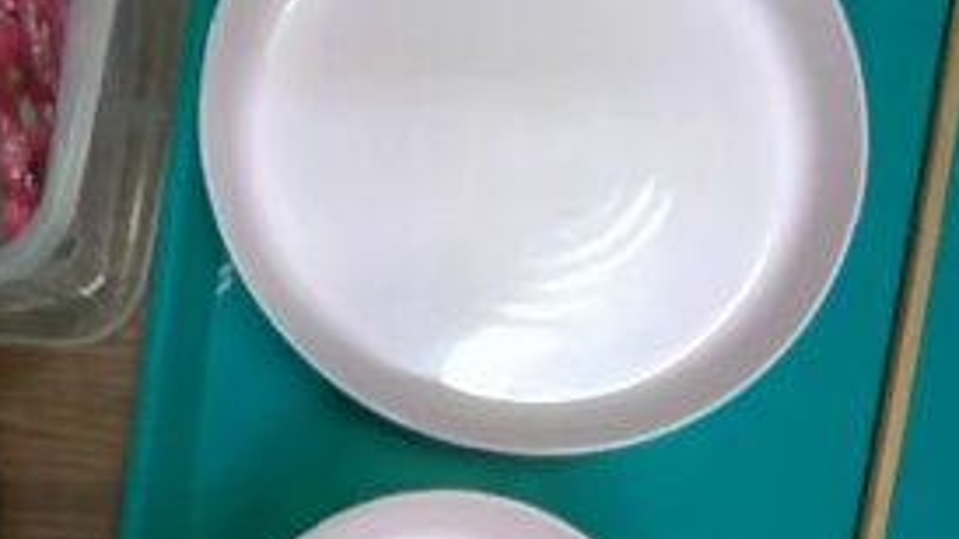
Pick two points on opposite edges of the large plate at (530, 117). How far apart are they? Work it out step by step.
True size ~ 18.6 cm
Opposite edges: (201, 127), (866, 127)
Size in pixels = 866 - 201 = 665 px
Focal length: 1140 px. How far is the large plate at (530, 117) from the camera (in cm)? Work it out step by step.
Distance from the camera = focal length * true size / size in pixels = 1140 * 18.6 / 665 = 31.9 cm
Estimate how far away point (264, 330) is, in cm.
32.3
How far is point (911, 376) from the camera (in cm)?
33.7
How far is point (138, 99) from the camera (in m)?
0.307
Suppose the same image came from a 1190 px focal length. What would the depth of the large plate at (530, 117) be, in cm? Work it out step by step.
Distance from the camera = focal length * true size / size in pixels = 1190 * 18.6 / 665 = 33.3 cm
